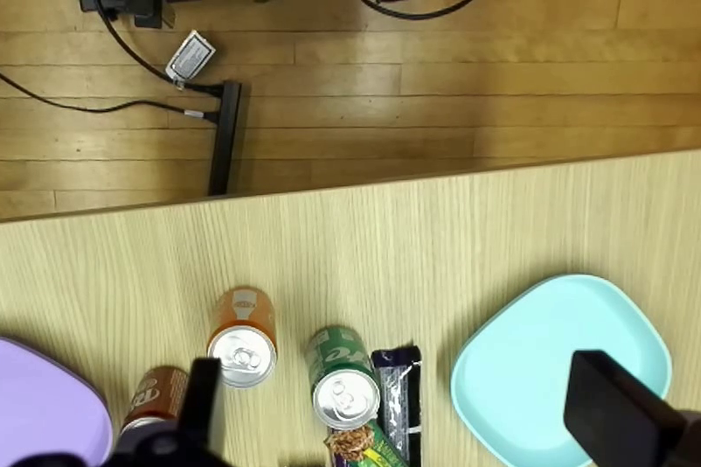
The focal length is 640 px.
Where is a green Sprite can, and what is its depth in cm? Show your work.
Location: (342, 374)
Endpoints: (311, 386), (371, 369)
Apparent span = sqrt((371 - 311)^2 + (386 - 369)^2) = 62 px
Real span ≈ 5.1 cm
Depth = focal length * real span / apparent span = 640 * 5.1 / 62 = 52.6 cm
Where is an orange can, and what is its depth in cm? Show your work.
Location: (240, 344)
Endpoints: (211, 337), (274, 337)
Apparent span = 274 - 211 = 63 px
Real span ≈ 5.0 cm
Depth = focal length * real span / apparent span = 640 * 5.0 / 63 = 50.8 cm
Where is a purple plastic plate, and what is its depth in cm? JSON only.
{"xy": [0, 407], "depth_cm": 62.0}
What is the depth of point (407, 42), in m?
1.198
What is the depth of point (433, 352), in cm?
61.8
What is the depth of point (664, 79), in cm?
123.0
